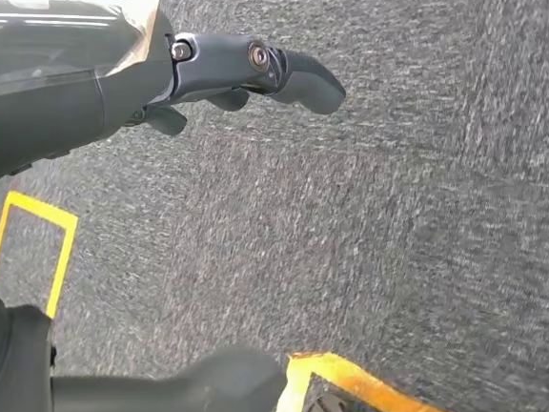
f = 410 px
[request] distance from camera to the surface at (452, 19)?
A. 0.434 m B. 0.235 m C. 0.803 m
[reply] A. 0.434 m
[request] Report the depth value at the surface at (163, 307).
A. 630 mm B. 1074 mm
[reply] A. 630 mm
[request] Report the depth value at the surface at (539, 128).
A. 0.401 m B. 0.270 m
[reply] A. 0.401 m
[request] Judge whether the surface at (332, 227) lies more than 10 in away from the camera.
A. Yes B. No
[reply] A. Yes
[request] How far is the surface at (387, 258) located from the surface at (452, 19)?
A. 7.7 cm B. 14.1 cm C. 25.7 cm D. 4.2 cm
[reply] C. 25.7 cm
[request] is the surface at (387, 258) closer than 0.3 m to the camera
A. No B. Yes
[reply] A. No
